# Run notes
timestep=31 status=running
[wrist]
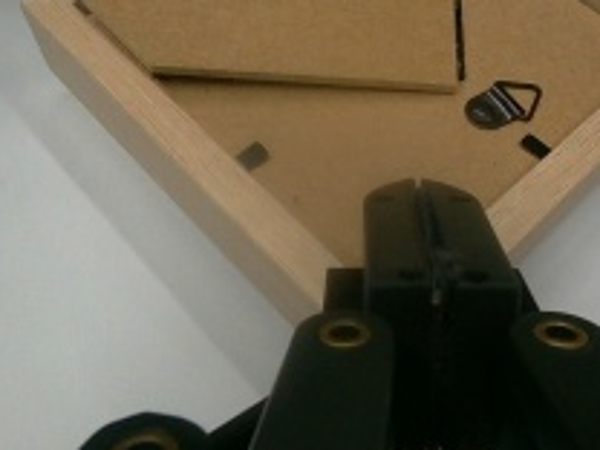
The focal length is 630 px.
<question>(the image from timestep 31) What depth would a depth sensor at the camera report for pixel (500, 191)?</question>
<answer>The range from the camera to pixel (500, 191) is 12.7 centimeters.</answer>
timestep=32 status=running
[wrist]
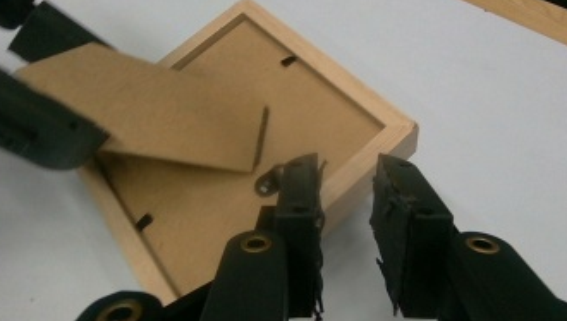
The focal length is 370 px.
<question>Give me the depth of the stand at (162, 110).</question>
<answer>The camera's distance to the stand at (162, 110) comes out to 15.0 centimeters.</answer>
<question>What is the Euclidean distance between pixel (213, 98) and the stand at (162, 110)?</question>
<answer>Pixel (213, 98) and the stand at (162, 110) are 2.2 centimeters apart.</answer>
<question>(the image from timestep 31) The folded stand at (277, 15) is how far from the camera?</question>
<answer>The folded stand at (277, 15) has a depth from the camera of 14.6 centimeters.</answer>
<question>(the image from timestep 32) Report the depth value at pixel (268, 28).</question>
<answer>The estimated depth of pixel (268, 28) from the camera is 18.6 centimeters.</answer>
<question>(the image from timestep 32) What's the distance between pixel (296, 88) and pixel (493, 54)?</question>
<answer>Pixel (493, 54) lies at a distance from pixel (296, 88) of about 18.4 centimeters.</answer>
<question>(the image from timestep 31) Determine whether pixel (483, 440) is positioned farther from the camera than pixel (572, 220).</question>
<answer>nope</answer>
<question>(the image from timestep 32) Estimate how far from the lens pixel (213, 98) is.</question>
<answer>Measured from the camera, pixel (213, 98) is 16.0 centimeters away.</answer>
